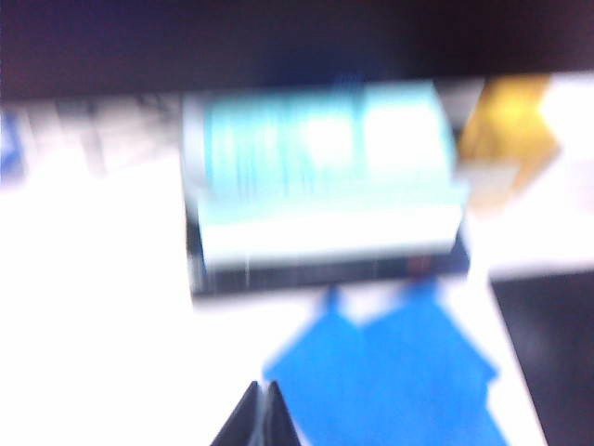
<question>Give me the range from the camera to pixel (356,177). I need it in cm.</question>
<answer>42.0 cm or so.</answer>
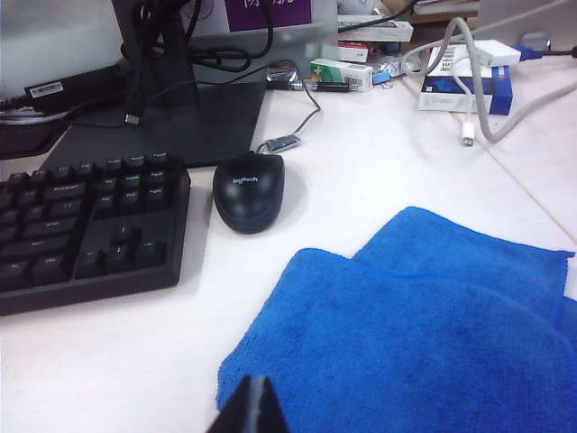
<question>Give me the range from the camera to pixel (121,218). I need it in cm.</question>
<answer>31.5 cm or so.</answer>
